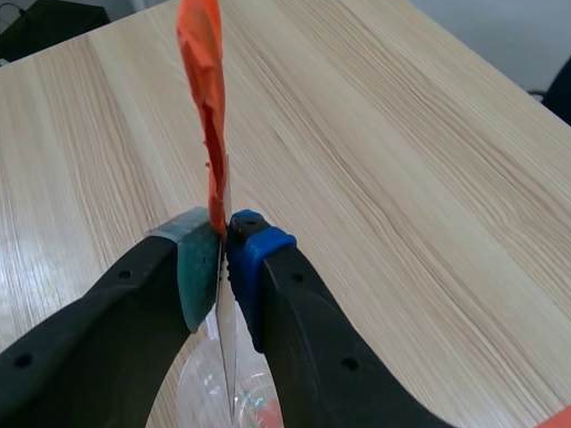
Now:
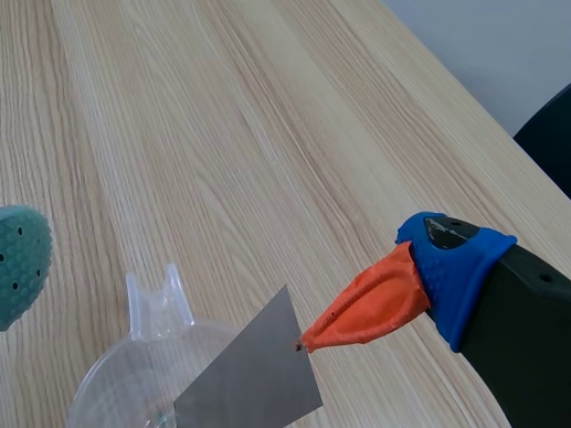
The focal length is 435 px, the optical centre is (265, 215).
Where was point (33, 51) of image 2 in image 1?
[97, 113]
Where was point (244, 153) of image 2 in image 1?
[282, 167]
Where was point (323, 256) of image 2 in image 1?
[361, 246]
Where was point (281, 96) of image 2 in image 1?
[307, 107]
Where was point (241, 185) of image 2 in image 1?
[283, 196]
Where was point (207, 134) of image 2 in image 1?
[248, 155]
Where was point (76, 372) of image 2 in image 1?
[178, 367]
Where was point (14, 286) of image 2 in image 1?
on the gripper
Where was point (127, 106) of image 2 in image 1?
[179, 145]
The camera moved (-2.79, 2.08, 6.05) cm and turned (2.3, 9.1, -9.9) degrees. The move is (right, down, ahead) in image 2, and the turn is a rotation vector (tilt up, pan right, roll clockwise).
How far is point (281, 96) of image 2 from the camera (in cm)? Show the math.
Match in image 1: (307, 107)
Lens distortion: small
Without the rotation = (307, 107) rotated by (-2.3, -9.1, 9.9) degrees = (254, 129)
Parallax in y = 129 − 96 = 33 px
Pixels from centre = 129 − 215 = -86 px
Depth = (focal length × move down − pixels from centre × move ahead) / parallax = (435 × 2.08 − (-86) × 6.05) / 33 = (904.8 − (-520.3)) / 33 = 1425.1 / 33 = 43.2 cm
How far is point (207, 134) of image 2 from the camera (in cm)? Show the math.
Match in image 1: (248, 155)
Lens distortion: small
Without the rotation = (248, 155) rotated by (-2.3, -9.1, 9.9) degrees = (188, 164)
Parallax in y = 164 − 134 = 30 px
Pixels from centre = 164 − 215 = -51 px
Depth = (focal length × move down − pixels from centre × move ahead) / parallax = (435 × 2.08 − (-51) × 6.05) / 30 = (904.8 − (-308.55)) / 30 = 1213.35 / 30 = 40.4 cm
